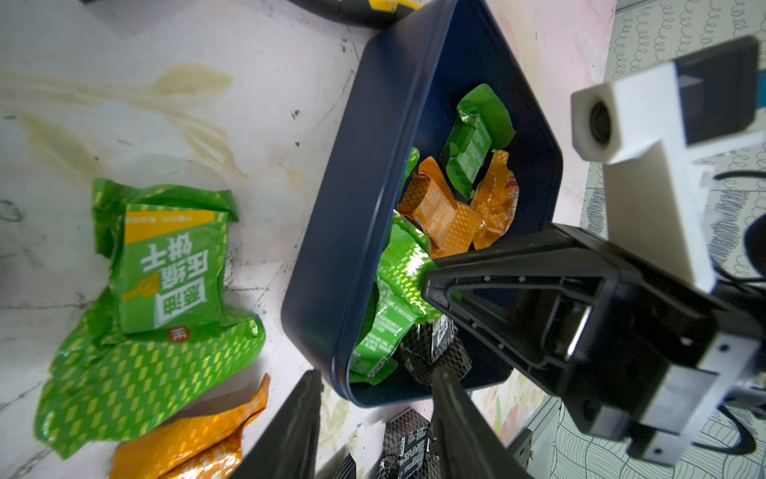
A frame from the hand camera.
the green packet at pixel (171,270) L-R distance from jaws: 7.4cm left
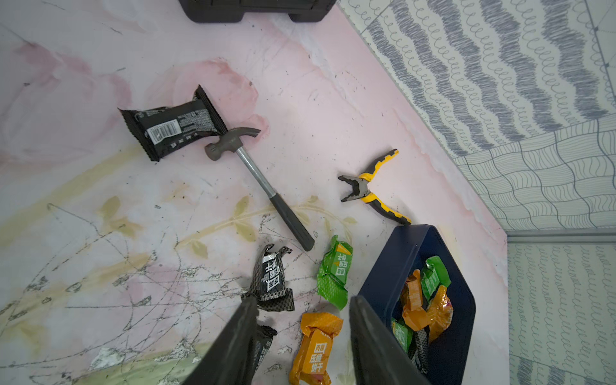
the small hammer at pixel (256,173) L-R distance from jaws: 5.5cm left
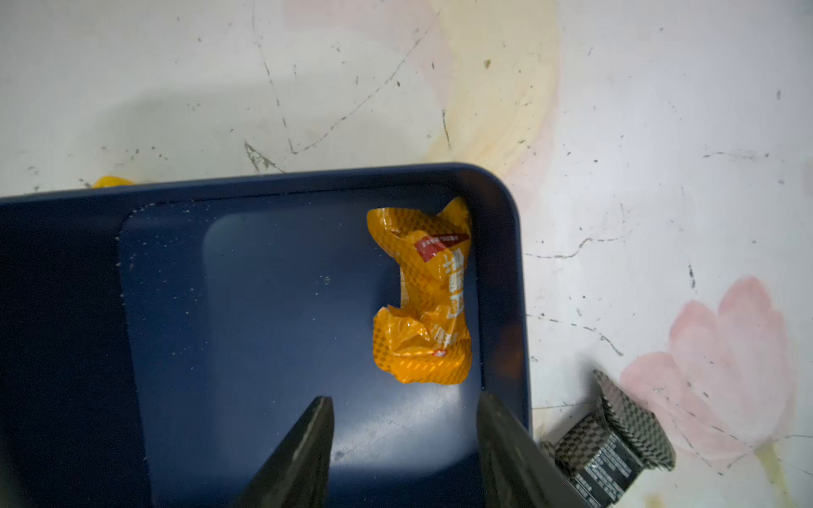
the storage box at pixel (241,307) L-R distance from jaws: 8.6cm left
